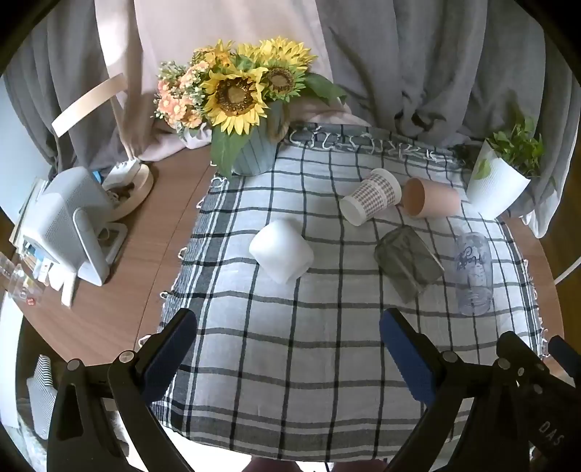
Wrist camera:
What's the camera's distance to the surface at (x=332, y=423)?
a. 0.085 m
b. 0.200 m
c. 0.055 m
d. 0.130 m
b
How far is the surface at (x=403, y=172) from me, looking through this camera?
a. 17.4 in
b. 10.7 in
a
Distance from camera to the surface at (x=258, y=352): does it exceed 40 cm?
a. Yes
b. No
b
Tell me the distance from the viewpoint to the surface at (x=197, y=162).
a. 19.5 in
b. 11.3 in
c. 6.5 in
a
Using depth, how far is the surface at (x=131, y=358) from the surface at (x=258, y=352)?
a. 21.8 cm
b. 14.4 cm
a
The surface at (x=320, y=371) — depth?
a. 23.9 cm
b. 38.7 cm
a
